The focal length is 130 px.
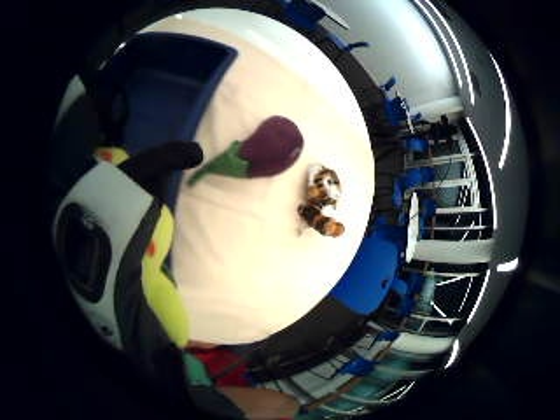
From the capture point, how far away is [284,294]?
0.938 feet

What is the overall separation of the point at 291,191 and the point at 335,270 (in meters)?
0.30

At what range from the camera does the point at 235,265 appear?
23.0 centimetres

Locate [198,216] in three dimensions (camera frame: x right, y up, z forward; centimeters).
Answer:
(-14.4, -2.3, 19.7)

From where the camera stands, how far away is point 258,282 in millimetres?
252

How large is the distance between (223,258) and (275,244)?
0.365 ft

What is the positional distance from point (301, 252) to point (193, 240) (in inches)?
9.46

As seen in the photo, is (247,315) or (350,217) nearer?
(247,315)

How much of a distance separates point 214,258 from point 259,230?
0.10 meters

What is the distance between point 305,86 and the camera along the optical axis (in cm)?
31.3

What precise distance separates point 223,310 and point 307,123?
0.49 m

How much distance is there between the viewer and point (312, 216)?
275 millimetres

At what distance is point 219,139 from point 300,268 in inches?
13.25

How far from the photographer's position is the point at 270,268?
26.9cm

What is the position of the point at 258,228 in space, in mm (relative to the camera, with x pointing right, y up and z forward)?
(-52, -52, 257)

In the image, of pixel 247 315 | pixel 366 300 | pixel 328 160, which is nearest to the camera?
pixel 247 315

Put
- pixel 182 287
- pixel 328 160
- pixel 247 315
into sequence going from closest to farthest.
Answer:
pixel 182 287, pixel 247 315, pixel 328 160

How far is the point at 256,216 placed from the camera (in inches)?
10.07

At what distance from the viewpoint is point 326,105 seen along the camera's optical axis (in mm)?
363

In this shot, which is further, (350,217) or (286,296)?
(350,217)

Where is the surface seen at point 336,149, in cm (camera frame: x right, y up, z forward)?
(16.5, 16.5, 38.1)

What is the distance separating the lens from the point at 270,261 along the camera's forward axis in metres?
0.27
